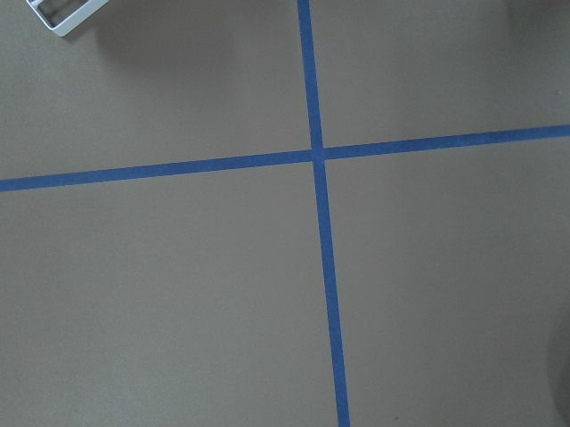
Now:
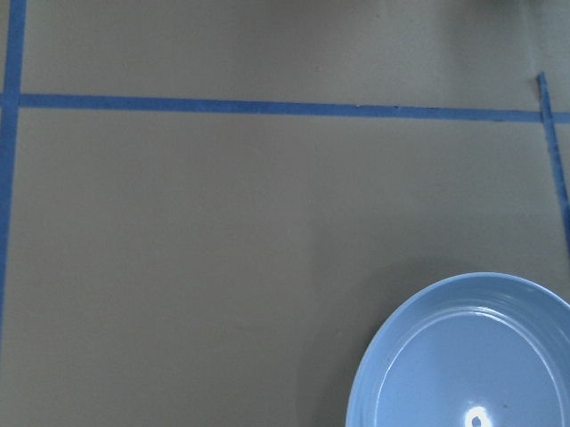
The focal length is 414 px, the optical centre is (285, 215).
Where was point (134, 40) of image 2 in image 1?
[402, 89]
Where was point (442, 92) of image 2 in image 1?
out of view
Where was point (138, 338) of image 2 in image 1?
[428, 325]
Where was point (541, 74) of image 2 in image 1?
out of view
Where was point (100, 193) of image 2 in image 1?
[390, 221]
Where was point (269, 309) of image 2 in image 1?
[522, 301]
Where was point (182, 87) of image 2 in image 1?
[443, 126]
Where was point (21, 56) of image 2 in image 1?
[319, 117]
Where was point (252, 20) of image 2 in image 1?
[497, 54]
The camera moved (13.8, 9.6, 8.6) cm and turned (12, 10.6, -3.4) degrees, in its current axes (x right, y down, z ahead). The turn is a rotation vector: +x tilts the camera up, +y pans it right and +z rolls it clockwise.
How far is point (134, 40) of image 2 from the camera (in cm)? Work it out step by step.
Same point in image 1: (402, 89)
Lens distortion: small
Corrected for the turn = (402, 89) rotated by (-12, -10.6, 3.4) degrees = (324, 186)
Parallax in x = 324 - 134 = 190 px
Pixels from centre = 324 - 285 = 39 px
Depth = (focal length * move right - pixels from centre * move ahead) / parallax = (414 * 13.8 - 39 * 8.6) / 190 = (5713.2 - 335.4) / 190 = 5377.8 / 190 = 28.3 cm
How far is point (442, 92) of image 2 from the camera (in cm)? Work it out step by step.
Same point in image 1: out of view, so can't triangulate
Depth ~ 32.5 cm
